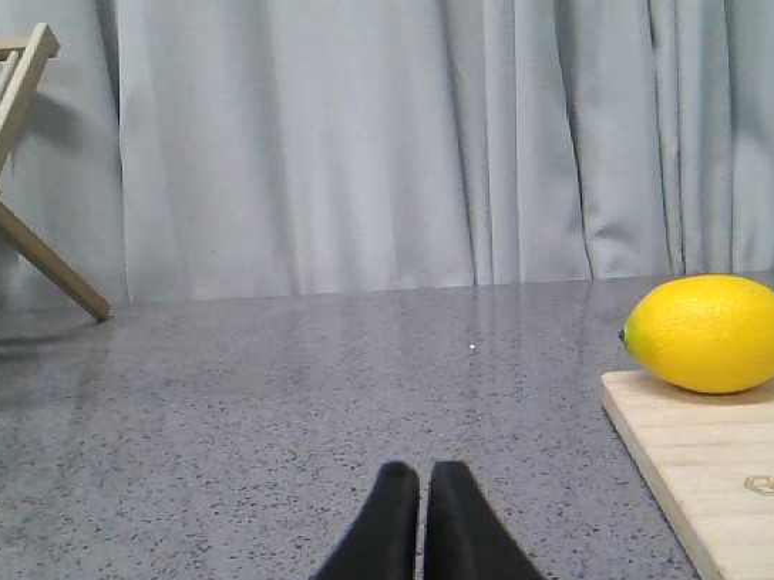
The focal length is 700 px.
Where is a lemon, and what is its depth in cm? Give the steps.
Pixel: (710, 333)
Edge pixels: (675, 382), (752, 280)
Span in pixels = √((752 − 675)² + (382 − 280)²) = 128 px
Physical span ≈ 7.0 cm
Distance = focal length × physical span ÷ span in pixels = 700 × 7.0 ÷ 128 = 38.3 cm
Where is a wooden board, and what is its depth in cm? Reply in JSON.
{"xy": [760, 475], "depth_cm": 30.7}
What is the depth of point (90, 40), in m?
0.695
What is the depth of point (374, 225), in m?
0.743
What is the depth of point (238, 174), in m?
0.728
